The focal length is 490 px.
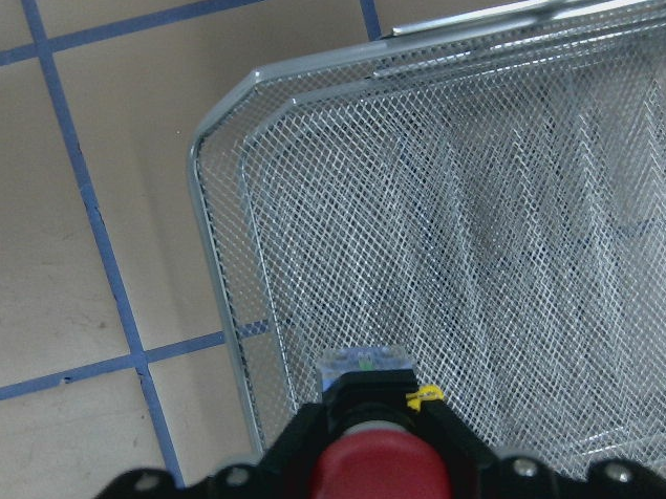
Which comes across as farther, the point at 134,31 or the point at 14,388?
the point at 14,388

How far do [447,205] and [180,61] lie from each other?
0.218m

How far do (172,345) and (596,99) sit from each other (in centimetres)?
35.9

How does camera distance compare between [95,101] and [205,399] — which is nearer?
[95,101]

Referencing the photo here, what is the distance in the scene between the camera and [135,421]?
1.246 feet

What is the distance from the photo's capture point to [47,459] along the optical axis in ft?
1.247

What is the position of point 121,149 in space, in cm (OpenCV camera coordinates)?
(-15.5, -7.3, 35.7)

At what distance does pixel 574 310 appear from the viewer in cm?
35.8

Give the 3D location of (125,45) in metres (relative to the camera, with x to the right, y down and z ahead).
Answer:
(-0.149, -0.146, 0.350)

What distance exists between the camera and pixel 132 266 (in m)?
0.367

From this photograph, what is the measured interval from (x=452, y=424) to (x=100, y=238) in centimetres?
31.2

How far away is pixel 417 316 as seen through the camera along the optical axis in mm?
353

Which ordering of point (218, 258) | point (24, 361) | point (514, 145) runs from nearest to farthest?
point (218, 258) < point (514, 145) < point (24, 361)

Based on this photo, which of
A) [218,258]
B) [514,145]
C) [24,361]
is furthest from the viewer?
[24,361]

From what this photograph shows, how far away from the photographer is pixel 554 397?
36.1 centimetres

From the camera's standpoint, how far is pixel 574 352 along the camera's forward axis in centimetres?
35.9

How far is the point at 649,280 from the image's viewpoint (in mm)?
361

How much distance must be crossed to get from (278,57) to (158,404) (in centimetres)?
27.8

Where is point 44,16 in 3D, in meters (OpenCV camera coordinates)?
(-0.205, -0.166, 0.346)

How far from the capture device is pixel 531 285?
0.354 metres

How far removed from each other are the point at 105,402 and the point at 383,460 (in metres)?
0.321

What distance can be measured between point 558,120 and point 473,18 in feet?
0.594
